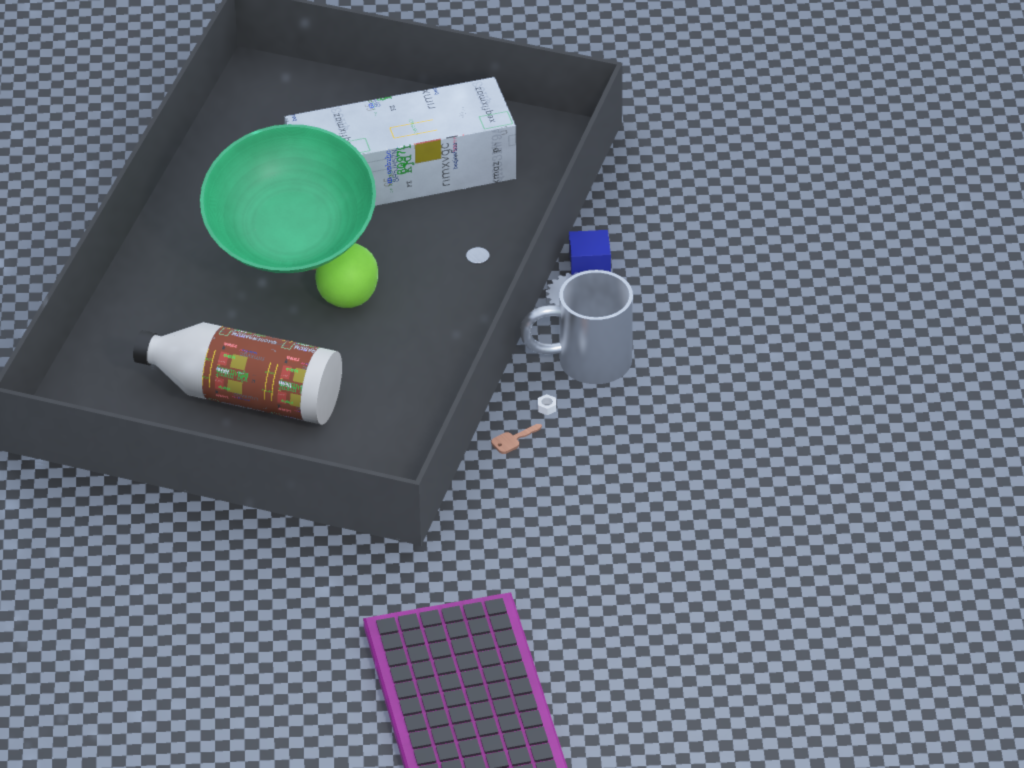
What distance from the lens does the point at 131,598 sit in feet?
12.398

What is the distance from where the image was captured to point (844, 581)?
3784 millimetres

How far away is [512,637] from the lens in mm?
3717

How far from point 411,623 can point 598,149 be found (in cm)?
62.9

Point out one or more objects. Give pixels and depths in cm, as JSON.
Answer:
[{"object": "mug", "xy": [589, 327], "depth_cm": 392.0}, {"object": "coin", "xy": [477, 256], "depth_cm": 408.7}]

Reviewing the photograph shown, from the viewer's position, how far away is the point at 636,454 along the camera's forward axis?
3.901 metres

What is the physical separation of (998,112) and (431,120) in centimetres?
55.8

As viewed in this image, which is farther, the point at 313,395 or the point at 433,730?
the point at 313,395

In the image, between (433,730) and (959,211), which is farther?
(959,211)

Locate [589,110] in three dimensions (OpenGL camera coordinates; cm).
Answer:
(7.5, 26.4, -423.0)

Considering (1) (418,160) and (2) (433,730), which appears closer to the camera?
(2) (433,730)

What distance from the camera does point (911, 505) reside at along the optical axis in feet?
12.632

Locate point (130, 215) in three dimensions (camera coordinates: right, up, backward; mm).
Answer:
(-359, 159, -4114)

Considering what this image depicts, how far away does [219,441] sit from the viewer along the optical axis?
3.813 metres

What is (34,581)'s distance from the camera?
3795 mm

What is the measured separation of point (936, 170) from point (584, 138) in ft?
1.138

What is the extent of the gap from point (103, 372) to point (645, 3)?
73.5 centimetres

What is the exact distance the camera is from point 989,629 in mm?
3741
